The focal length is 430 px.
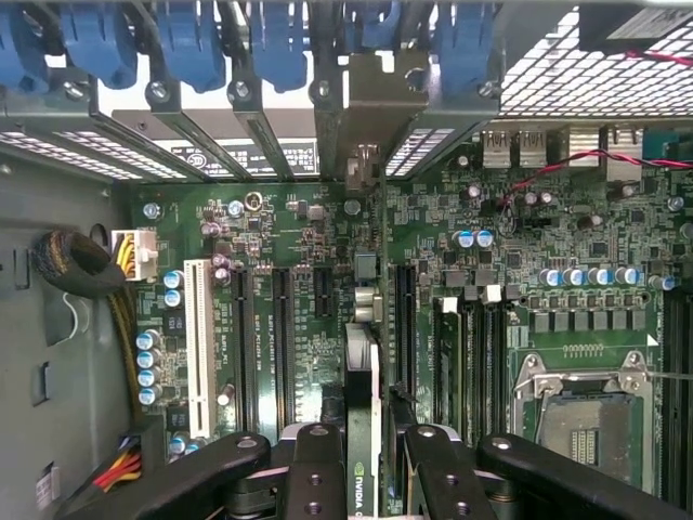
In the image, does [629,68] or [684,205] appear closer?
[629,68]

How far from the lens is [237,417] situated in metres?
0.215

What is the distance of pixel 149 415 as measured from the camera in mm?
213

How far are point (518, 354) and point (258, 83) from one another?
186 millimetres

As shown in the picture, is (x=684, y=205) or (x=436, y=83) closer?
(x=436, y=83)

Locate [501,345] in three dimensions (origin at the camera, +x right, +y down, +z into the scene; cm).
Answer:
(8.0, 4.1, 21.8)

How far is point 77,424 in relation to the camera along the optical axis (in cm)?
17.5

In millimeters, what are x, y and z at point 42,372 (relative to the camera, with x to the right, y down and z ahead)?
(-112, 40, 156)

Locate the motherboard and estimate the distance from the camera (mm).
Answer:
[540, 271], 221 mm

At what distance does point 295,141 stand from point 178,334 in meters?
0.123

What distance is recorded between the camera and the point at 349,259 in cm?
21.7

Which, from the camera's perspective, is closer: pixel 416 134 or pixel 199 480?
pixel 199 480

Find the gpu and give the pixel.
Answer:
(363,379)

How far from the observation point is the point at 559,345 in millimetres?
222

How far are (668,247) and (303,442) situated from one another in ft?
0.739

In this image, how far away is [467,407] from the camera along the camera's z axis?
8.69 inches

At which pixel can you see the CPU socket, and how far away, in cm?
(584,412), 22.4 cm

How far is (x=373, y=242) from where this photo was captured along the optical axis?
0.217 metres

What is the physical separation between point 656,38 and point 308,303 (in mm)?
168

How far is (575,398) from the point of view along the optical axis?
0.732 feet
